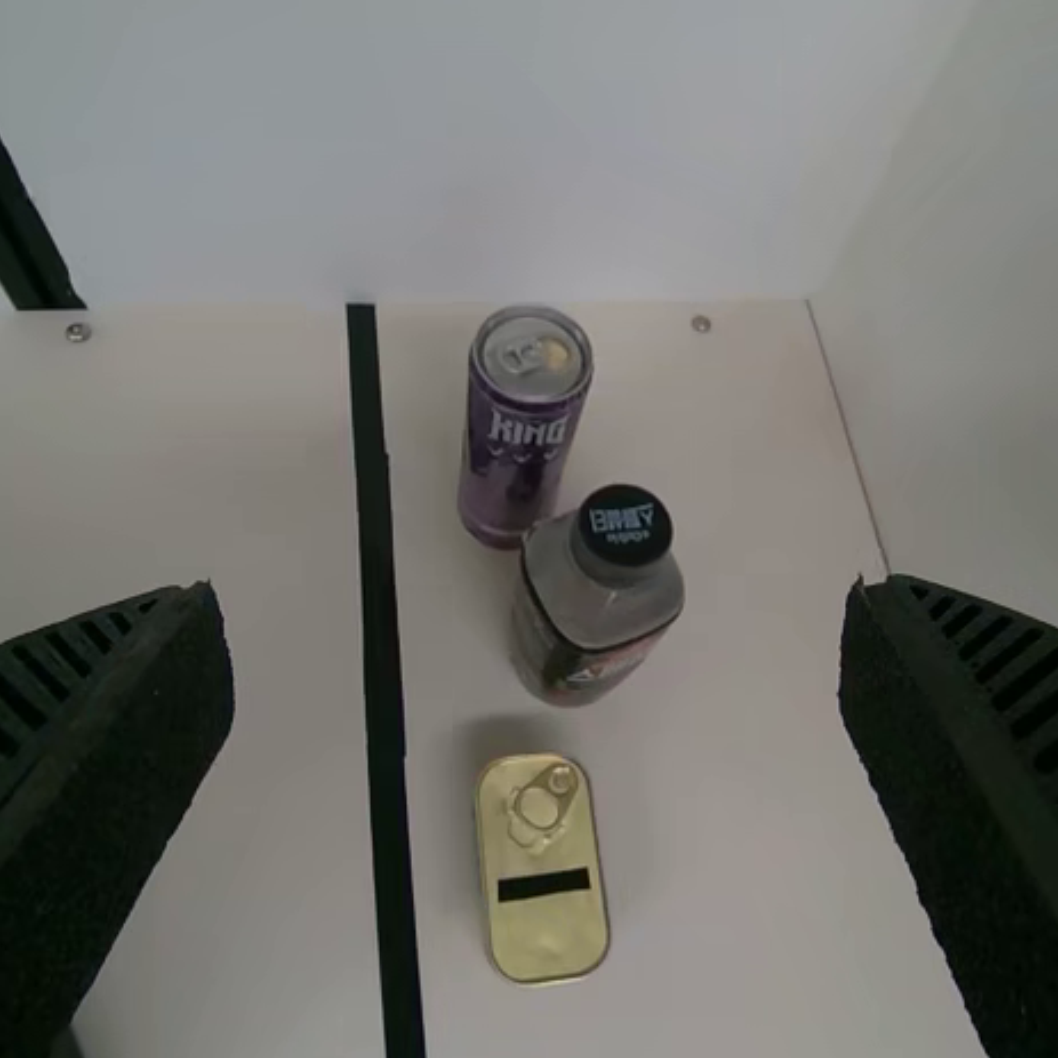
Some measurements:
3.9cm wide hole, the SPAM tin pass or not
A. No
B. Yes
A
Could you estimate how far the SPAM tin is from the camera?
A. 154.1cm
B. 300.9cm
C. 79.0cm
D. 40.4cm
D
